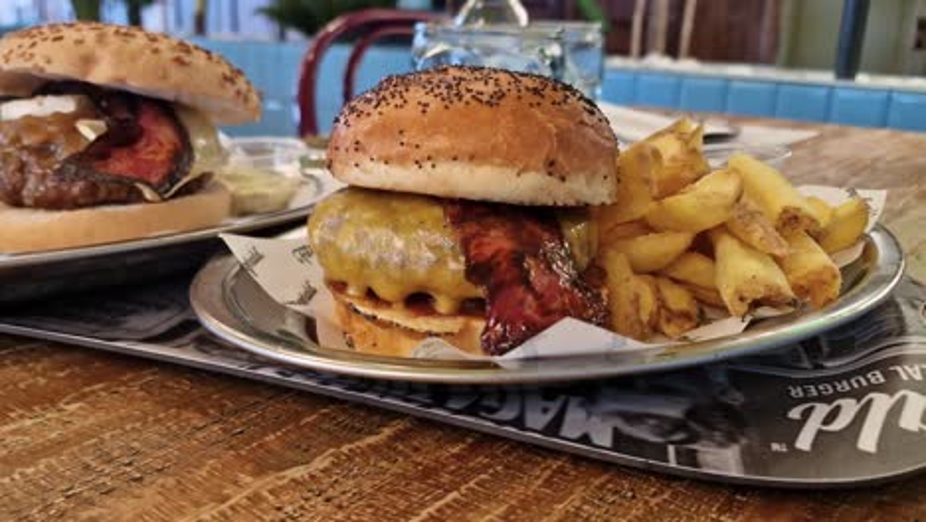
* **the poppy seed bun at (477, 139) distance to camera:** 51 centimetres
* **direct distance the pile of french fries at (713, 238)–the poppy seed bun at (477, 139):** 11 centimetres
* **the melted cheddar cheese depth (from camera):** 52 centimetres
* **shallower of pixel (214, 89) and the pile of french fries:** The pile of french fries
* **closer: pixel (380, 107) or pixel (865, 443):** Pixel (865, 443)
